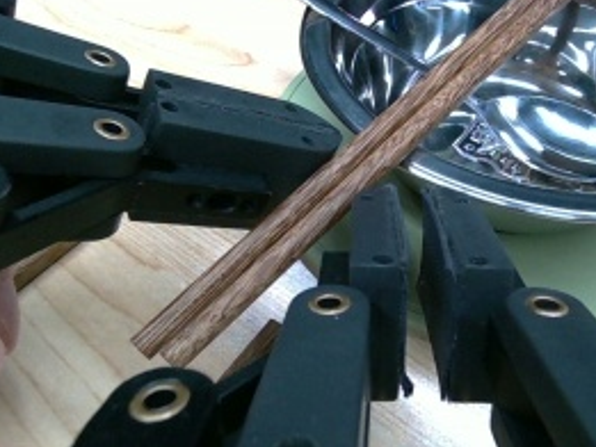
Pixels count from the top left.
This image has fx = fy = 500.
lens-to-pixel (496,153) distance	16.4 cm.
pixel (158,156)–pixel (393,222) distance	4.1 cm.
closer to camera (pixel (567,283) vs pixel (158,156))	Pixel (158,156).
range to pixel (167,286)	15.6 cm.
